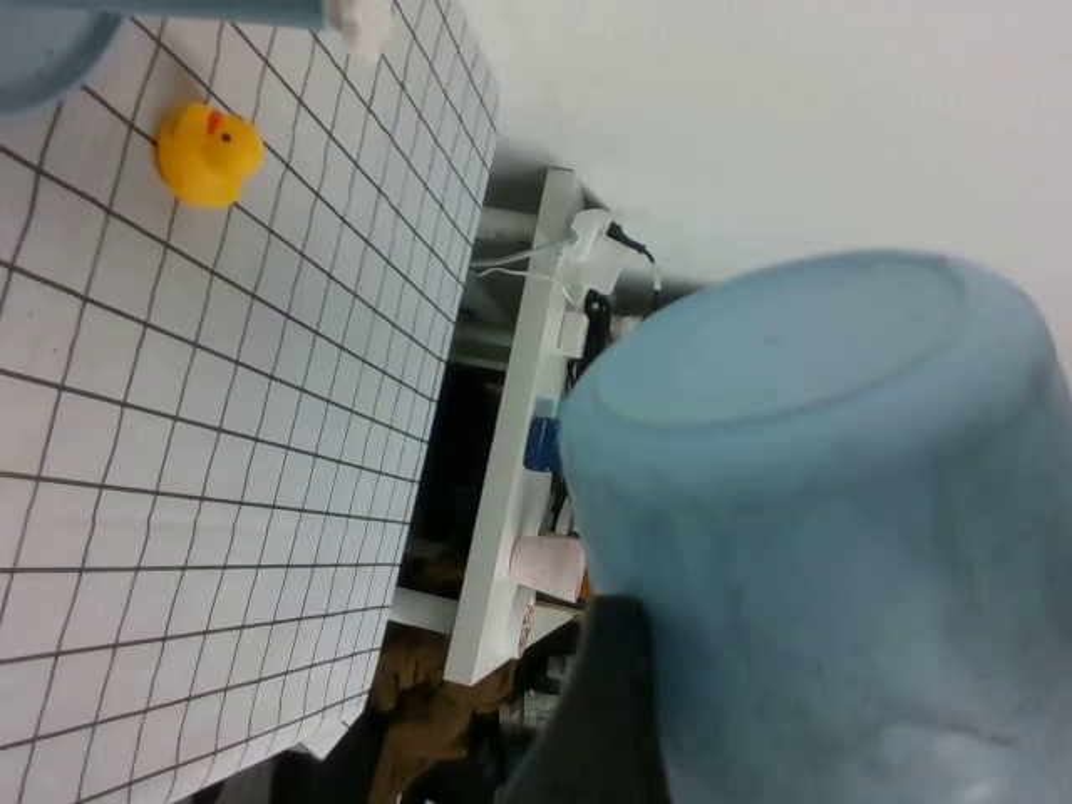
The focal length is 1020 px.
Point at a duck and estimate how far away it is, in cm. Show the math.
Position in the image: (208, 151)
Opposite edges: (189, 205), (222, 110)
Size in the image = √((222 - 189)² + (205 - 110)²) = 101 px
Real size ≈ 4.7 cm
Distance from the camera = focal length · real size / size in the image = 1020 · 4.7 / 101 = 47.5 cm
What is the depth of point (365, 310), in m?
0.730
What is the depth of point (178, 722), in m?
0.551
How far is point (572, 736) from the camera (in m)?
0.083
